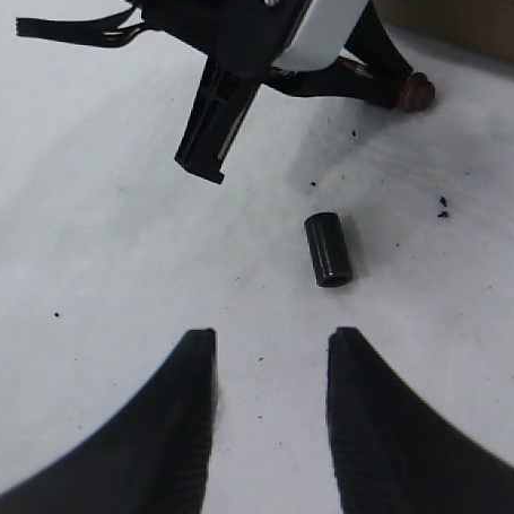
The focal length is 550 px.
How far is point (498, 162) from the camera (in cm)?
25.4
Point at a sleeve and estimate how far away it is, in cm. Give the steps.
Pixel: (327, 250)
Endpoints: (320, 212), (336, 286)
Apparent size = sqrt((336 - 320)^2 + (286 - 212)^2) = 76 px
Real size: about 3.8 cm
Distance from the camera = focal length * real size / apparent size = 550 * 3.8 / 76 = 27.5 cm
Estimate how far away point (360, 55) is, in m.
0.252
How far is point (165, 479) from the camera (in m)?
0.066
